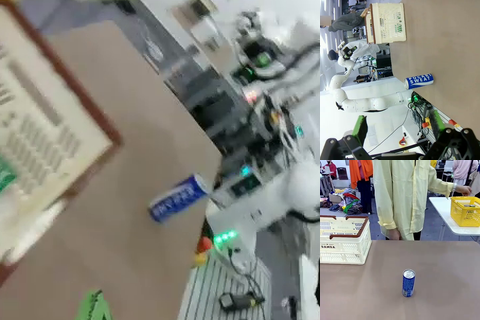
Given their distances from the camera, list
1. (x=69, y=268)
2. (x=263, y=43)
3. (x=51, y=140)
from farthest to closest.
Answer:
(x=263, y=43) → (x=69, y=268) → (x=51, y=140)

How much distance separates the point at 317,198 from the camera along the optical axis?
3.357 feet

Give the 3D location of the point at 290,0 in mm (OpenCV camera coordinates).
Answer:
(1401, -1793, 3850)

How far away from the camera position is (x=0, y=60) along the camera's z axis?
46.2 centimetres

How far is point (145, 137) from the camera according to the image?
3.148 feet

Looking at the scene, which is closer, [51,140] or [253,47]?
[51,140]

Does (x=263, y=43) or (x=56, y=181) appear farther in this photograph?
(x=263, y=43)

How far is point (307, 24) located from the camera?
1.047 metres

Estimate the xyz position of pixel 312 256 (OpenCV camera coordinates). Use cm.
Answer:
(171.5, 108.7, 401.0)

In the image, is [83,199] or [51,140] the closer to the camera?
[51,140]

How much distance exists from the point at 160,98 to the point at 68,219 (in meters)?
0.628

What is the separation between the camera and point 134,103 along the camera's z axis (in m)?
1.010

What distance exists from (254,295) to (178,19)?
2023mm

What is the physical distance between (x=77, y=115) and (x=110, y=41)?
2.344 feet

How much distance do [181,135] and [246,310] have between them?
0.578 meters

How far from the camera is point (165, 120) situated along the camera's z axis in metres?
1.104

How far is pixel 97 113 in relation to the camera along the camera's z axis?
46.0 cm

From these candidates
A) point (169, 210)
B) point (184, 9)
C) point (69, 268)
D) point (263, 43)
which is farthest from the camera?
point (184, 9)

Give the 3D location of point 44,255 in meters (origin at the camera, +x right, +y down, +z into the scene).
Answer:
(-0.170, 0.138, 0.535)

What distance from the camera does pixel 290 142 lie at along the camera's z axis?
294.3 centimetres

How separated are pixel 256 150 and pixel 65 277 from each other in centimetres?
262.5

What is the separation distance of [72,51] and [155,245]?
1.655ft

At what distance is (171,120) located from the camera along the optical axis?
113.0cm
